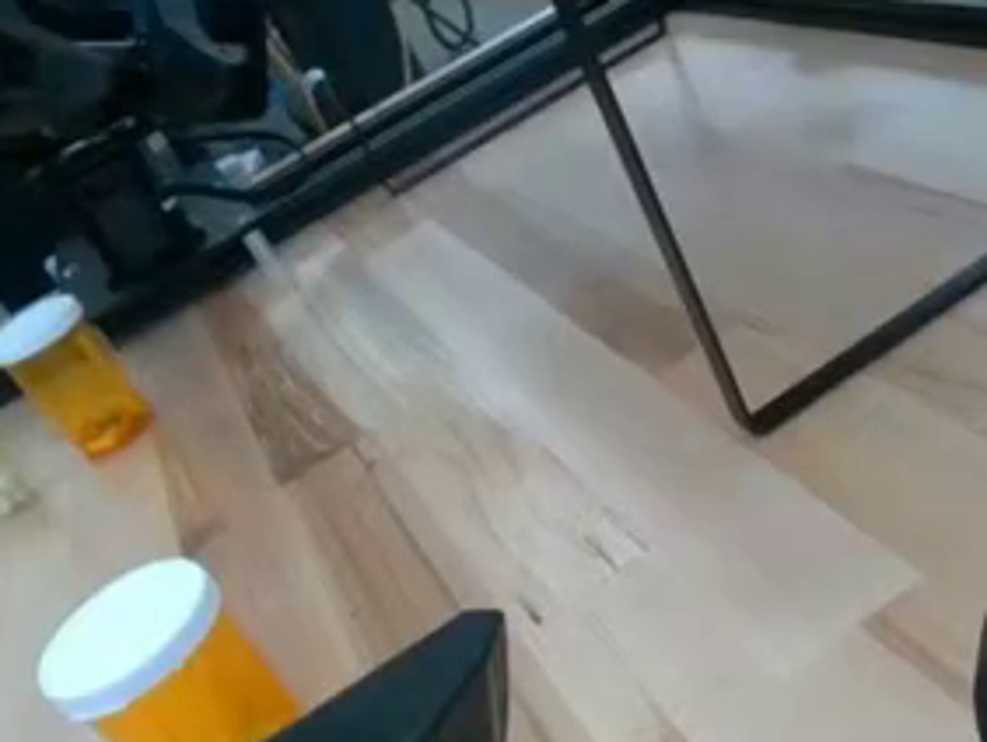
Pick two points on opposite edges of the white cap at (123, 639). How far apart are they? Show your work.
Real size ≈ 4.3 cm
Edge pixels: (59, 705), (197, 566)
Size in the image = √((197 − 59)² + (705 − 566)²) = 196 px
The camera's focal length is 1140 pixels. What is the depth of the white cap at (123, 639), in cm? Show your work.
Depth = focal length × real size / size in the image = 1140 × 4.3 / 196 = 25.0 cm
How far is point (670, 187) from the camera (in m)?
0.525
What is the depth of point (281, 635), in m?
0.368
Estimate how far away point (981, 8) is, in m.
0.505
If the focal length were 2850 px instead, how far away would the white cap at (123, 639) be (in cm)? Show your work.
Depth = focal length × real size / size in the image = 2850 × 4.3 / 196 = 62.5 cm
